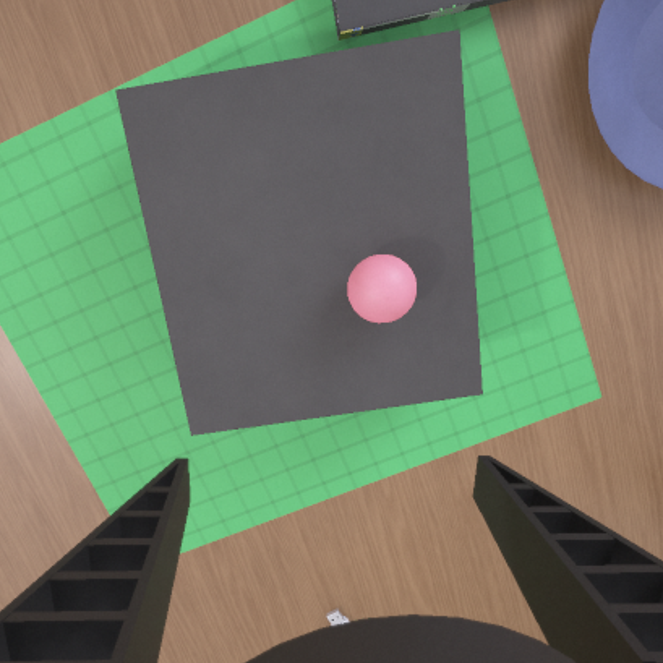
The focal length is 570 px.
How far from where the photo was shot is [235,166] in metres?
0.331

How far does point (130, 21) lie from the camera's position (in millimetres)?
391

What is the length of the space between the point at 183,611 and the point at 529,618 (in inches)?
12.66

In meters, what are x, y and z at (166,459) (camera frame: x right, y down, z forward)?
(-0.142, 0.110, 0.471)

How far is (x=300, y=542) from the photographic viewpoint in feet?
1.638

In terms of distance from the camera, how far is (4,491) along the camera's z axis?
0.468 meters

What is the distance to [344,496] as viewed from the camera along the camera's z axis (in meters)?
0.491

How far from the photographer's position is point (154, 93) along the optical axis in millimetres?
319

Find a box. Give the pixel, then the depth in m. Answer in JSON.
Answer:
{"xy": [295, 224], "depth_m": 0.342}

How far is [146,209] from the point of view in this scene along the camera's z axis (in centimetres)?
33.3

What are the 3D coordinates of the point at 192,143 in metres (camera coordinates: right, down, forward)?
(-0.081, -0.108, 0.326)

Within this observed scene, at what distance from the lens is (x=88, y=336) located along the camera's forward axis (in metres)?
0.441

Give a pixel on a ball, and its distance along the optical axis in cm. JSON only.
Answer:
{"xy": [381, 289], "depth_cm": 31.5}
